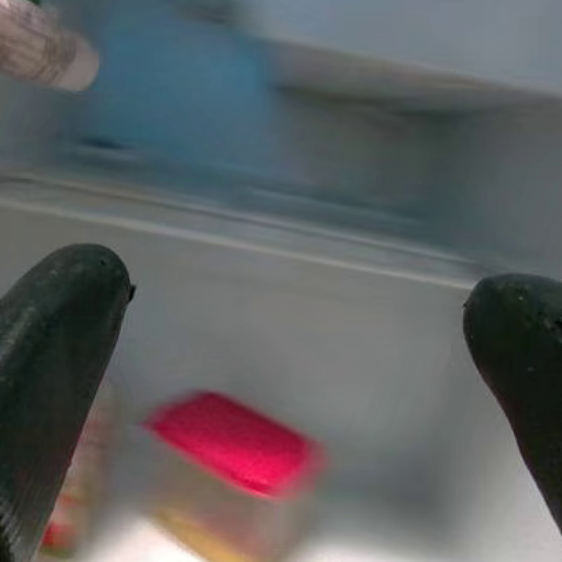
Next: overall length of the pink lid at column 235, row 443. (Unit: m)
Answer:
I make the pink lid at column 235, row 443 about 0.096 m.
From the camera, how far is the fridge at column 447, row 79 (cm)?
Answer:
Approximately 28.7 cm.
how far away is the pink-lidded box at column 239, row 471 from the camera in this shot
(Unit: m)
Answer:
It's about 0.296 m away.
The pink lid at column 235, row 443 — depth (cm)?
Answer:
Approximately 31.9 cm.
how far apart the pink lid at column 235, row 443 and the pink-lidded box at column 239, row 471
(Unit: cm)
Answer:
That's roughly 2.4 cm.
